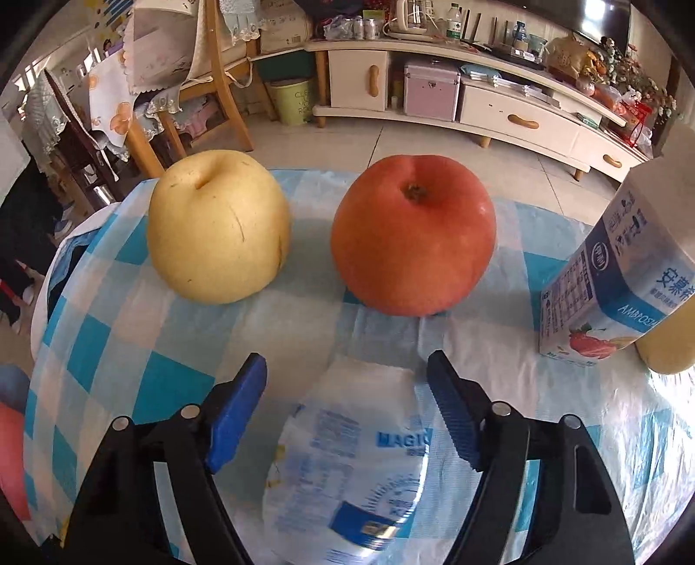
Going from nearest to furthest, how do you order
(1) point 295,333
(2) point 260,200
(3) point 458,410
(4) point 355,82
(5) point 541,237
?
(3) point 458,410
(2) point 260,200
(1) point 295,333
(5) point 541,237
(4) point 355,82

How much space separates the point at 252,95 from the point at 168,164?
626 mm

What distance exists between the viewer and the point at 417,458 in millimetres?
79

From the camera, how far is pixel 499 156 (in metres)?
0.964

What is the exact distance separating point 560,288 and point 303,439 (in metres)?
0.139

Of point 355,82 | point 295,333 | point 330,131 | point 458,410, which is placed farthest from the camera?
point 330,131

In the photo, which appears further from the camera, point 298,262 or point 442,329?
point 298,262

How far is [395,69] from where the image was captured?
0.814 meters

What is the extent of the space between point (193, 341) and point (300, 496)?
103 mm

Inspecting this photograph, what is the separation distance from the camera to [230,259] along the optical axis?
0.356 feet

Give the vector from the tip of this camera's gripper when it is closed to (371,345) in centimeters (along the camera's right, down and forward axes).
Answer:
(0.9, -0.9, -0.2)

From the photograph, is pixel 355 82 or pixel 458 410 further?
pixel 355 82

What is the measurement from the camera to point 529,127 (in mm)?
772

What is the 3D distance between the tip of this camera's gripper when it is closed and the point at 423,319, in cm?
4.2

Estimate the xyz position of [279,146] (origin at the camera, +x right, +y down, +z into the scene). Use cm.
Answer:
(-32.1, -64.3, 107.2)

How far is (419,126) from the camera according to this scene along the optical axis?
1.105 metres

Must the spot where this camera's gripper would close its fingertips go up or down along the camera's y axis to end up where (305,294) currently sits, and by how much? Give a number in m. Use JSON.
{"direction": "up", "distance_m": 0.033}

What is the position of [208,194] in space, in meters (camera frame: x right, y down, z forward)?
(-0.058, -0.038, 0.094)

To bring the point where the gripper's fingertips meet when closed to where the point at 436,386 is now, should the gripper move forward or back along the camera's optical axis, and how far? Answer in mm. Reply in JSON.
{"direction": "back", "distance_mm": 27}

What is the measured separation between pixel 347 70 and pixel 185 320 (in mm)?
1144

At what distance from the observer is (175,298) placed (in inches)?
5.85

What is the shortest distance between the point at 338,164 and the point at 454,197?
985 mm

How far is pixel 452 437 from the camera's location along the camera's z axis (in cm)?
8.1

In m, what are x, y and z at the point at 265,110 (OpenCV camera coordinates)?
(-0.494, -1.046, 1.270)

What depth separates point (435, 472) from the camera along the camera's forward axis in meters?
0.093

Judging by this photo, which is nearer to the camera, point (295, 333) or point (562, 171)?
point (295, 333)

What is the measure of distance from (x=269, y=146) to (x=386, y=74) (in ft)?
2.022
